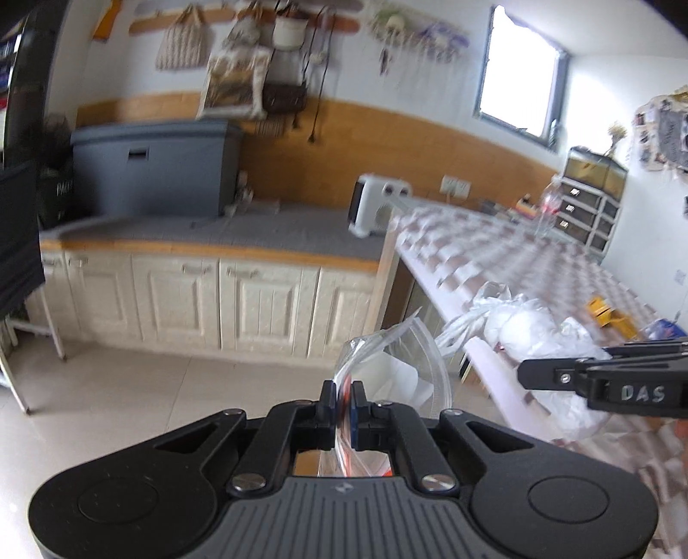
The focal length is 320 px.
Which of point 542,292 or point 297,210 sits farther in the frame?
point 297,210

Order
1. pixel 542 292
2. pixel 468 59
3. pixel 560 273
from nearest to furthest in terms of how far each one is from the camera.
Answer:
pixel 542 292, pixel 560 273, pixel 468 59

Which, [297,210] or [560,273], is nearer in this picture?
[560,273]

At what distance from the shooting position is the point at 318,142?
134.3 centimetres

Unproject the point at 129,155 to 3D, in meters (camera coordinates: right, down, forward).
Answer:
(-0.830, -0.613, 0.925)

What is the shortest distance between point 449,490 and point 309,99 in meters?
1.562

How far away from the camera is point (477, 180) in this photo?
151.7 centimetres

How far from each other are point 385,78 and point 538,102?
3.351 feet

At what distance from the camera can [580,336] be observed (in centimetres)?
15.2

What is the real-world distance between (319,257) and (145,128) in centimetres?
85.2

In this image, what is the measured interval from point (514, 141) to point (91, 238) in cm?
207.0

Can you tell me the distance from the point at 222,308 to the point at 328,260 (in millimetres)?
426

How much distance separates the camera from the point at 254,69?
1.051 metres

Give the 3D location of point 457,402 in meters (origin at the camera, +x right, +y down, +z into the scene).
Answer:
(0.481, 0.372, 1.264)

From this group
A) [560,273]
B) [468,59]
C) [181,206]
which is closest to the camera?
[560,273]

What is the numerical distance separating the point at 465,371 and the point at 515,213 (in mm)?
892

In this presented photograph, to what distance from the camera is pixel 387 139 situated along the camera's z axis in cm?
137.5

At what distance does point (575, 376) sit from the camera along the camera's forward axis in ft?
0.416

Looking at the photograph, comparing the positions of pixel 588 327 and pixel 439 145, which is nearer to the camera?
pixel 588 327

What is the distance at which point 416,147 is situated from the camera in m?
1.408

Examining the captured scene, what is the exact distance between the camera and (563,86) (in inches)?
50.48

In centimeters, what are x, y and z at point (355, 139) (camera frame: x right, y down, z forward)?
(5.6, -82.7, 136.0)

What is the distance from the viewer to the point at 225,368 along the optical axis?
121.1 centimetres
